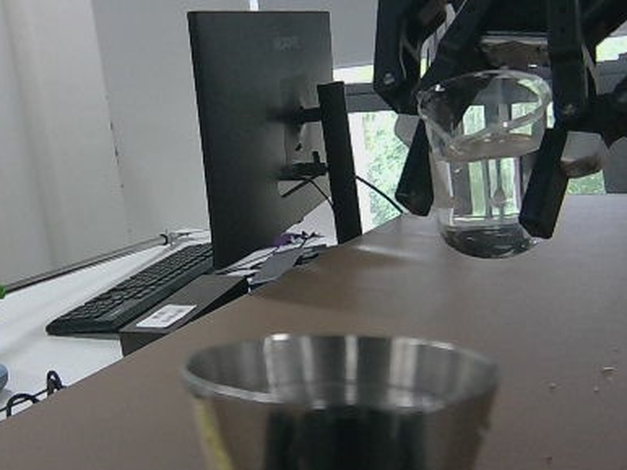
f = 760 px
[request] What distance separates the spot at pixel x=247, y=317 from the camera, in meters?
[reply] Around 0.859 m
[request] Which is further into the scene, the spot at pixel x=96, y=82 or the spot at pixel x=233, y=59?
[reply] The spot at pixel x=96, y=82
[request] Can you tell how far the spot at pixel x=93, y=347 is from the camera, in meters?
[reply] Around 1.093 m
[request] How big is the depth gap between the spot at pixel x=90, y=215 and the spot at pixel x=95, y=329, in meters?
[reply] Around 1.342 m
[request] How far apart, point to point, are the spot at pixel x=93, y=347 and the spot at pixel x=96, y=82, in meters?
[reply] Around 1.439 m
